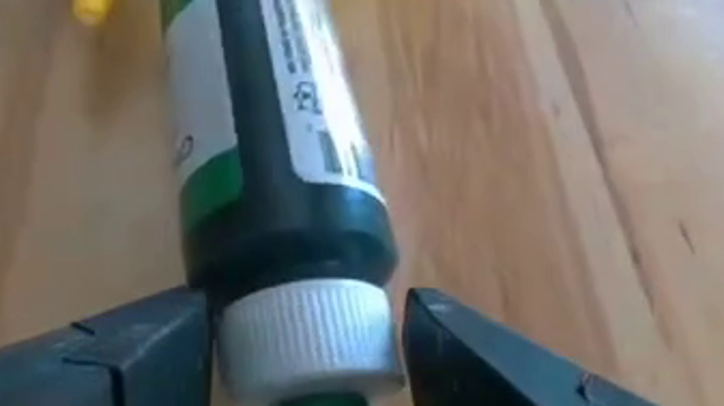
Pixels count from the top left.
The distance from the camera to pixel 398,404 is 0.129 meters.
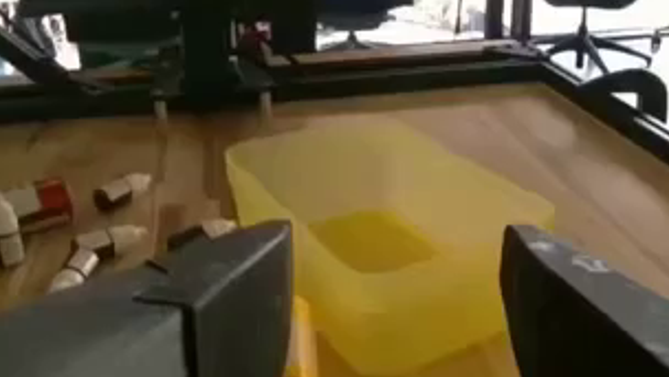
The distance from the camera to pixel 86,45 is 1.021 meters.
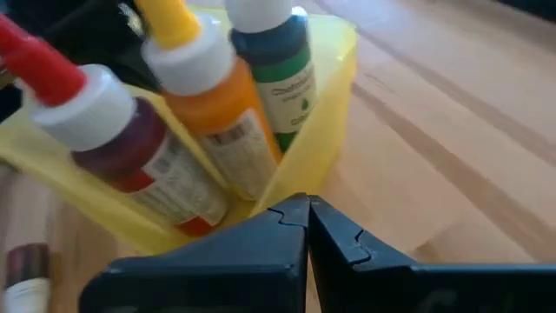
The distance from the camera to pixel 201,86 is 0.095 meters.
